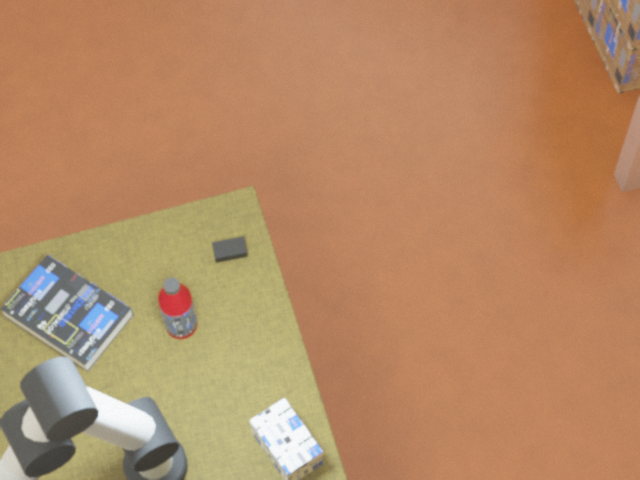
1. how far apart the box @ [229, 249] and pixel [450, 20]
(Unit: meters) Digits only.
1.41
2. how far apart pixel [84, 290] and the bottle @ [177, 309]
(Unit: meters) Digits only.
0.24
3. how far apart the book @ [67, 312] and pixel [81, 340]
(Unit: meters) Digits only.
0.07
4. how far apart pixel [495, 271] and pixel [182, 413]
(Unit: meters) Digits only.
1.17
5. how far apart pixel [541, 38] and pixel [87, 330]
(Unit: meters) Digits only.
1.75
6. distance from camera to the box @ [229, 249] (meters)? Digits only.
2.83
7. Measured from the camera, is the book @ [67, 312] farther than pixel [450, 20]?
No.
